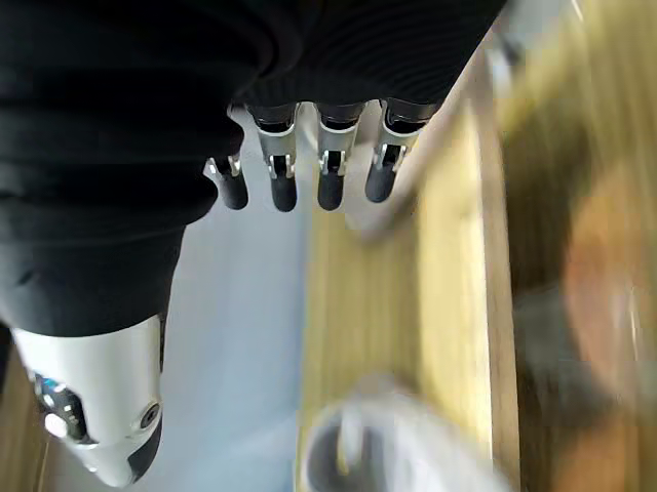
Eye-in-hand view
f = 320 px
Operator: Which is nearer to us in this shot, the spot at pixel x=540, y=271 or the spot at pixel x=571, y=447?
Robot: Between the spot at pixel x=540, y=271 and the spot at pixel x=571, y=447, the one that comes first in depth is the spot at pixel x=571, y=447.
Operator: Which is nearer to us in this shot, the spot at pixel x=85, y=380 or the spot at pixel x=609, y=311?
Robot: Between the spot at pixel x=85, y=380 and the spot at pixel x=609, y=311, the one that comes first in depth is the spot at pixel x=85, y=380.
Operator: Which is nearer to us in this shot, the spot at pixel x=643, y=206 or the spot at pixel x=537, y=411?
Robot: Between the spot at pixel x=643, y=206 and the spot at pixel x=537, y=411, the one that comes first in depth is the spot at pixel x=643, y=206.
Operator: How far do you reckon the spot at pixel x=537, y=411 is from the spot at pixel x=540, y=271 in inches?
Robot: In the real scene, the spot at pixel x=537, y=411 and the spot at pixel x=540, y=271 are separated by 2.8 inches, point to point.
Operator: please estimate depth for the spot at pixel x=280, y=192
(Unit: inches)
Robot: The picture puts the spot at pixel x=280, y=192 at a depth of 6.7 inches.
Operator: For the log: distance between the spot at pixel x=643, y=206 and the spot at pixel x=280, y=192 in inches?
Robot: The actual distance between the spot at pixel x=643, y=206 and the spot at pixel x=280, y=192 is close to 6.3 inches.
